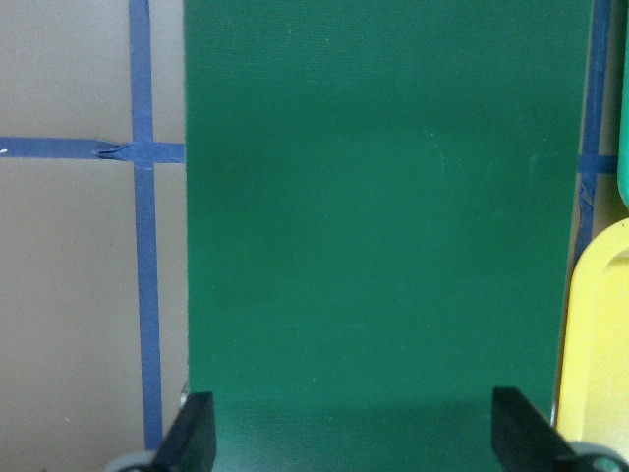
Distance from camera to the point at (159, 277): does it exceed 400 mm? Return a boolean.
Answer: false
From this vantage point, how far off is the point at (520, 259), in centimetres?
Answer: I'd estimate 18.0 cm.
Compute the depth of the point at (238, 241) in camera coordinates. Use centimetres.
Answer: I'd estimate 17.1 cm.
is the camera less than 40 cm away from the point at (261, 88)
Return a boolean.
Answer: true
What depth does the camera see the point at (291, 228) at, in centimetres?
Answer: 17.2 cm or so.
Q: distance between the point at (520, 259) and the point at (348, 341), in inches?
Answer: Around 3.0 in, point to point.
